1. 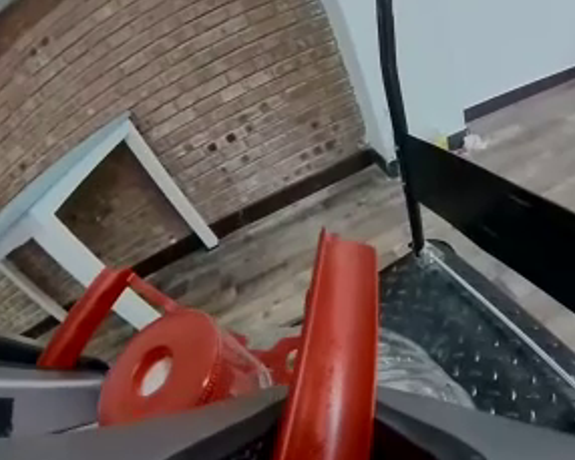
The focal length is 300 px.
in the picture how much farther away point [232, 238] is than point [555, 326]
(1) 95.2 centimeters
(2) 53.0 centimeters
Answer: 1
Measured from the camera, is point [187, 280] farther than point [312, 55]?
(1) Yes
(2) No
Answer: 1
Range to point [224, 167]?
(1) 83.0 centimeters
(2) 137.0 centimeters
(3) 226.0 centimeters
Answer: 2
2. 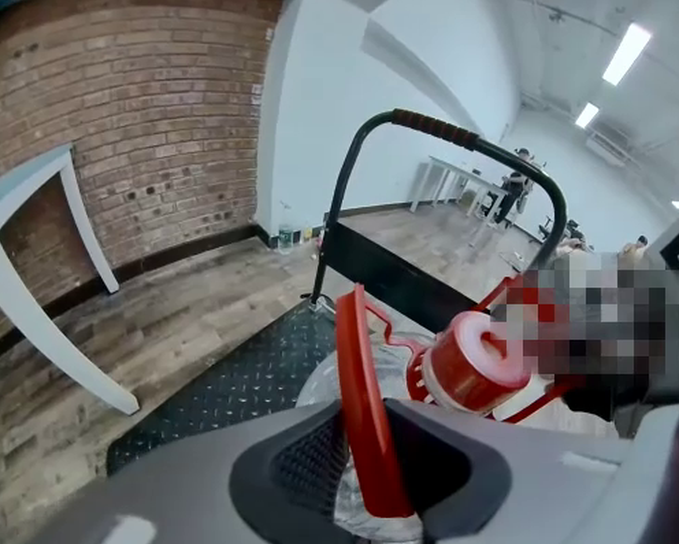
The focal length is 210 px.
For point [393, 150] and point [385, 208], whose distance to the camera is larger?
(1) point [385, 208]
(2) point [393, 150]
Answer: 1
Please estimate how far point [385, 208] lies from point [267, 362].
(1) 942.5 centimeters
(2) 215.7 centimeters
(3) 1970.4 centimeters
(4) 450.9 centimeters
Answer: 2
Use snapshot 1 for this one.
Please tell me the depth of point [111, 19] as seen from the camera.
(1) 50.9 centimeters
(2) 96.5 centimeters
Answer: 2
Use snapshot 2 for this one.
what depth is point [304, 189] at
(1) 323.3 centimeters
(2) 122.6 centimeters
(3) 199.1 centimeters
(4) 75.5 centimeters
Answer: 2
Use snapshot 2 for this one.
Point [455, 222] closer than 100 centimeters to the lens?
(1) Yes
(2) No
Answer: 2
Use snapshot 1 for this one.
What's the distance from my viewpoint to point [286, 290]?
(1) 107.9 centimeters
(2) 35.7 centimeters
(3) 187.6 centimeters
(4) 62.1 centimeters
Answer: 1
